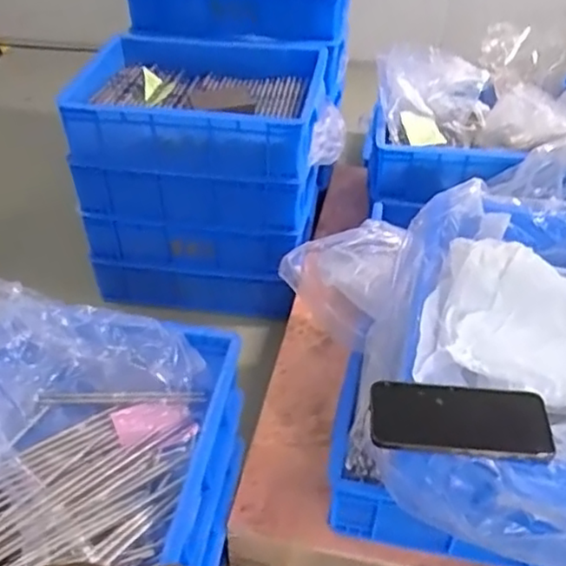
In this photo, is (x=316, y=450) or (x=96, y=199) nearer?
(x=316, y=450)

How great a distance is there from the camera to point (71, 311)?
796mm

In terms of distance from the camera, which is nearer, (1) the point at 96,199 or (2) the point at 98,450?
(2) the point at 98,450

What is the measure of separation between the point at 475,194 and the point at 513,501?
377mm

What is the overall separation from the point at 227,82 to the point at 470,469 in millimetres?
821

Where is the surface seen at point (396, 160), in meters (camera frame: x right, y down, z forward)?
(0.193, -0.208, 1.144)

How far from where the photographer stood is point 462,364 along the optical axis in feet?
2.21

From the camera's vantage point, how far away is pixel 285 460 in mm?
884

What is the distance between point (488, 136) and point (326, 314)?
420mm

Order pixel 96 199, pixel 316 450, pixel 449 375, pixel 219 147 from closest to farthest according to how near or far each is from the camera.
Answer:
pixel 449 375 < pixel 316 450 < pixel 219 147 < pixel 96 199

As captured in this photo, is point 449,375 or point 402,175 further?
point 402,175

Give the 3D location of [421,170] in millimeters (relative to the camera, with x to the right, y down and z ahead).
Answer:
(236, -191, 1146)

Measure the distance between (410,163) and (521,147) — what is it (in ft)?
0.59

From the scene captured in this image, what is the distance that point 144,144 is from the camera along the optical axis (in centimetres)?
107.4

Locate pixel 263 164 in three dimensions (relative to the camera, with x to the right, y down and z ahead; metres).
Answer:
(-0.031, -0.188, 1.066)

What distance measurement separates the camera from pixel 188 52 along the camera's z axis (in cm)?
120.0

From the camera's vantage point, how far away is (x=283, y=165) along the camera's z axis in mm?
1050

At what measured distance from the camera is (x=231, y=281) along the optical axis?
49.19 inches

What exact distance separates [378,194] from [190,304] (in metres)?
0.42

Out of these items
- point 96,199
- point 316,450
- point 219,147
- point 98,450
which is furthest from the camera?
point 96,199

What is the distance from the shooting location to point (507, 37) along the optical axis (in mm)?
1255

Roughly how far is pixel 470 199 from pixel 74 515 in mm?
585

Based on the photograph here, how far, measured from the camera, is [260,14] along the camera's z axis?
1.21m
